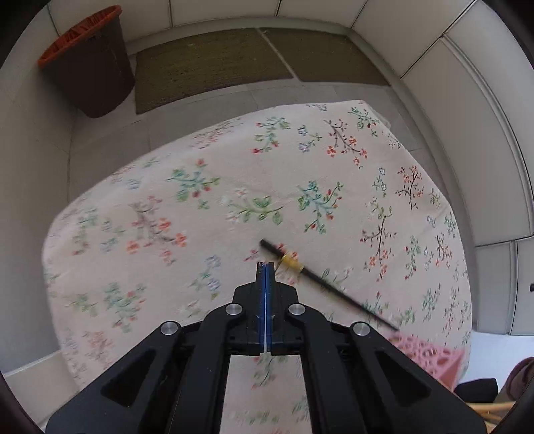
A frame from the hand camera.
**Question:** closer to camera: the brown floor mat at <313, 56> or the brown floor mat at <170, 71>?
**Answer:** The brown floor mat at <170, 71>

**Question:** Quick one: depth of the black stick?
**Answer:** About 17.0 cm

